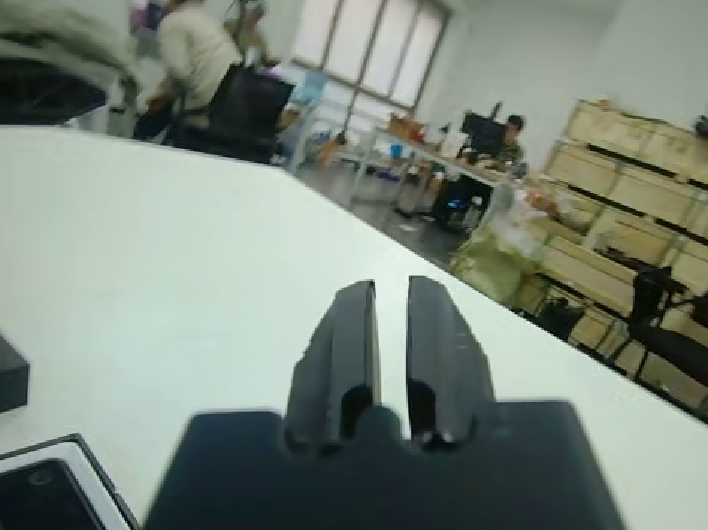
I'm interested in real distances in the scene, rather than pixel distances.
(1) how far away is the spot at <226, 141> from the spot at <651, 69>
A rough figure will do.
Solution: Approximately 2.7 meters.
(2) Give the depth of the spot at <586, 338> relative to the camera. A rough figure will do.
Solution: 2.4 meters.
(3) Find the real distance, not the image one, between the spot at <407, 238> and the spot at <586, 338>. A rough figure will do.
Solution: Approximately 1.6 meters.
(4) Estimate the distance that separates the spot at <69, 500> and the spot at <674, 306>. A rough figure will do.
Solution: Roughly 2.5 meters in a straight line.
